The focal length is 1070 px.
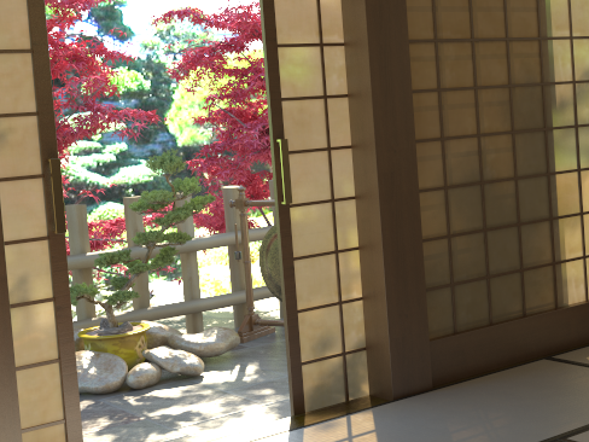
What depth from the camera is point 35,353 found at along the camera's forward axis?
439 centimetres

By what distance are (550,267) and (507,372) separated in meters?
0.74

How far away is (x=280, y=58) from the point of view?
498 cm

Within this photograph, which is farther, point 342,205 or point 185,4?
point 185,4

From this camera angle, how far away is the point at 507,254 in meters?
5.69

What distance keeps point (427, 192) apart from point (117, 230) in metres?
3.50

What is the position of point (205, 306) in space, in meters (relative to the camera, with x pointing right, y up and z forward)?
(-0.62, -0.60, 7.64)

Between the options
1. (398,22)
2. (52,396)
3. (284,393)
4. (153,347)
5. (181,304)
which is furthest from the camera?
(181,304)

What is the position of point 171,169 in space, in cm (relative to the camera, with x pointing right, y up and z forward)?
(-74, 31, 658)

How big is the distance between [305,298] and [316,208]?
43 cm

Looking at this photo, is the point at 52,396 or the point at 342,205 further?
the point at 342,205

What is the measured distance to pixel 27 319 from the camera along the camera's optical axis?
14.3 feet

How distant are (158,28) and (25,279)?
7.21m

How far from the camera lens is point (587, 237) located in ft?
19.8

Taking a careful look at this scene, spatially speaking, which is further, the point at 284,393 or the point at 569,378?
the point at 284,393

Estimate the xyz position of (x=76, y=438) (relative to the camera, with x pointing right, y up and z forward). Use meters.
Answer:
(-0.88, -0.89, 4.49)

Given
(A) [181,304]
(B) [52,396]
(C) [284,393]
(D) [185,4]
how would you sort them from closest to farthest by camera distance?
1. (B) [52,396]
2. (C) [284,393]
3. (A) [181,304]
4. (D) [185,4]

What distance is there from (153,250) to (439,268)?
2605 mm

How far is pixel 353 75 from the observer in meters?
5.13

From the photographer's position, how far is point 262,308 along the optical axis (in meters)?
9.17

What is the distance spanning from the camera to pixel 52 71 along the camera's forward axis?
785 centimetres

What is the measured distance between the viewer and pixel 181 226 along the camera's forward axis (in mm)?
7662

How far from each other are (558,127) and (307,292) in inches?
71.5
